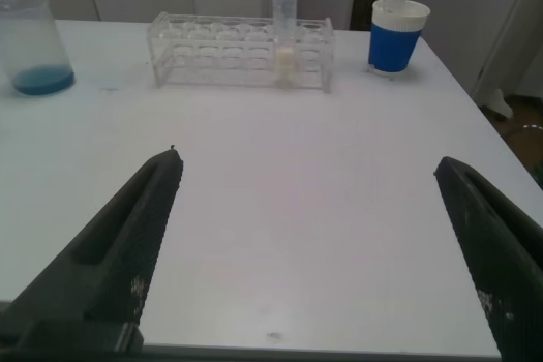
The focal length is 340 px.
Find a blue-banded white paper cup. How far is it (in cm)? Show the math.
Location: (397, 27)
Opposite edges: (396, 71), (401, 10)
Span in pixels = sqrt((401 - 396)**2 + (71 - 10)**2) = 61 px
Real span ~ 8.4 cm
Distance = focal length * real span / span in pixels = 340 * 8.4 / 61 = 46.8 cm
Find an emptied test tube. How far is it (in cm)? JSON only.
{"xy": [284, 56], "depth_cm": 43.6}
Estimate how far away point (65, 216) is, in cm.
28.8
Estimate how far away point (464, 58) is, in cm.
146.9
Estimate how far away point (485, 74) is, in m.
1.489
